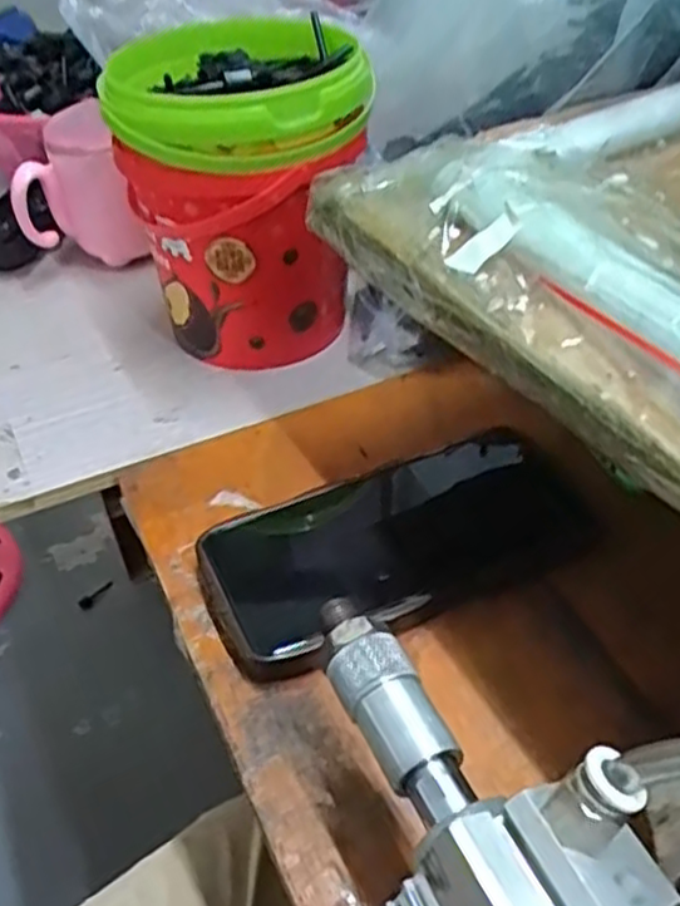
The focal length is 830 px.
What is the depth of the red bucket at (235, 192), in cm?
46.5
